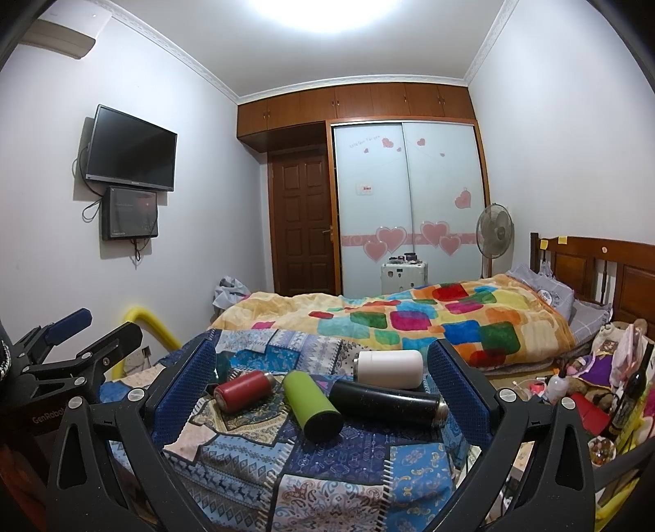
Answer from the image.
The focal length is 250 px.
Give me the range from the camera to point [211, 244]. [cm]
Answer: It's about 203.2 centimetres away.
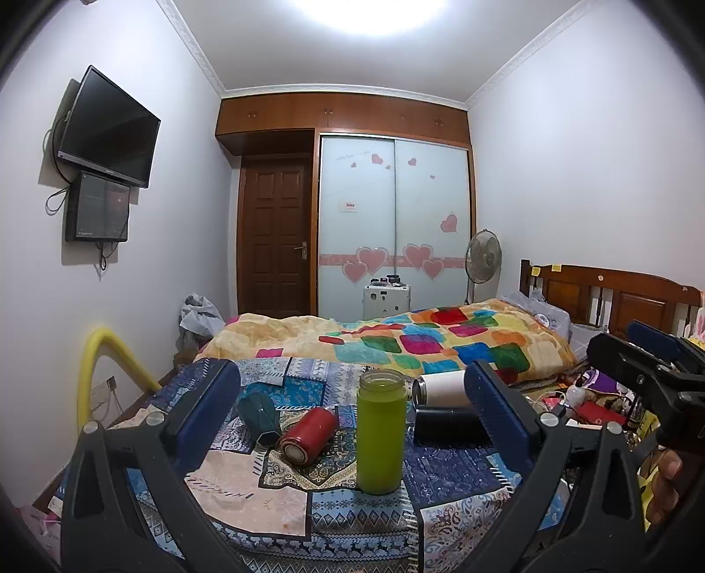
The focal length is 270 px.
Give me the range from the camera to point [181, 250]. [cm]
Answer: It's about 172.8 centimetres away.
